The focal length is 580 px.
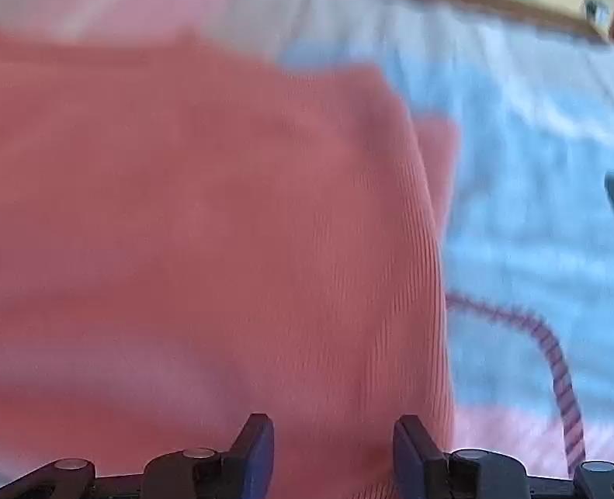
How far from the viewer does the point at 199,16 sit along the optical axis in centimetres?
41.0

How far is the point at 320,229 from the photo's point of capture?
19.1cm

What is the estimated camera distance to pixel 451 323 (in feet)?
0.732

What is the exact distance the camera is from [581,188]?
0.983ft

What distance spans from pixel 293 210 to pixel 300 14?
0.284 m

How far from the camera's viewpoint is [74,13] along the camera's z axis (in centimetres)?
40.7

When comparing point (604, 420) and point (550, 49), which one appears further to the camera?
point (550, 49)

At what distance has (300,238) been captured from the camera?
188 mm

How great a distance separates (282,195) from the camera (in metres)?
0.202

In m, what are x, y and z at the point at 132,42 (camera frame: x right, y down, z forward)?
(-0.122, -0.145, 0.373)

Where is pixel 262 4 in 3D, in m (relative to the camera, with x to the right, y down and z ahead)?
(-0.037, -0.197, 0.434)

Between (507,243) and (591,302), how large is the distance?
0.160 ft

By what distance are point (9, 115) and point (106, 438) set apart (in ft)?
0.568

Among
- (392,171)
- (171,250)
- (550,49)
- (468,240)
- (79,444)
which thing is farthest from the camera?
(550,49)

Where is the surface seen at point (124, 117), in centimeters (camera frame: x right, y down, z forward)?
(-7.9, -5.8, 23.9)

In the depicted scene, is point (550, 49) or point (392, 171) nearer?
point (392, 171)

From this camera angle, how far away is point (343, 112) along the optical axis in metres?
0.241

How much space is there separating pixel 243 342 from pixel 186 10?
13.53 inches

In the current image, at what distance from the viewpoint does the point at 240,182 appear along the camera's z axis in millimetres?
206

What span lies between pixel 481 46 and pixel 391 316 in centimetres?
33.2

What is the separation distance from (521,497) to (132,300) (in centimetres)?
12.7

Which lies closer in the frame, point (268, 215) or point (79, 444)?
point (79, 444)

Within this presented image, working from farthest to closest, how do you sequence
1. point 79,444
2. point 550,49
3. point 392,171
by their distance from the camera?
point 550,49 > point 392,171 > point 79,444
